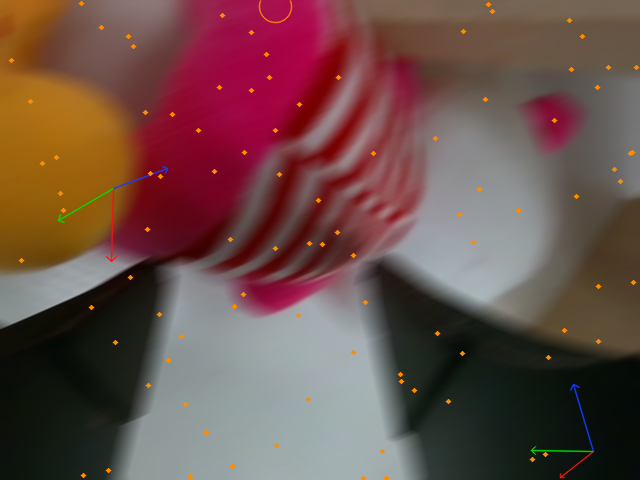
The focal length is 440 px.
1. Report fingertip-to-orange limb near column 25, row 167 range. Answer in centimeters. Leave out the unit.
8.5
